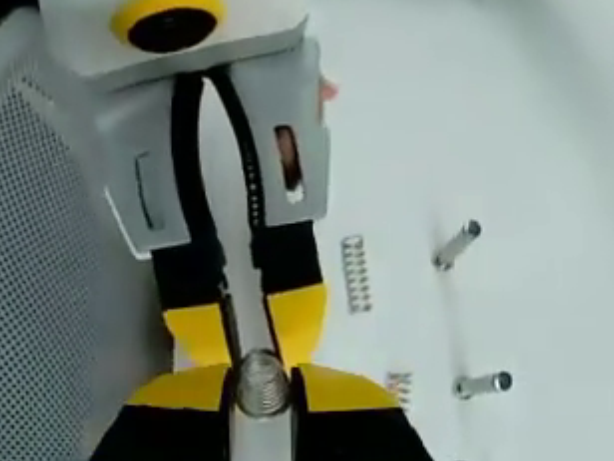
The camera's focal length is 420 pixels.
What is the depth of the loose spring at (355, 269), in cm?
28.9
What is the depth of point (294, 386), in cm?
10.6
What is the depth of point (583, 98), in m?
0.34
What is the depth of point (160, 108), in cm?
14.1
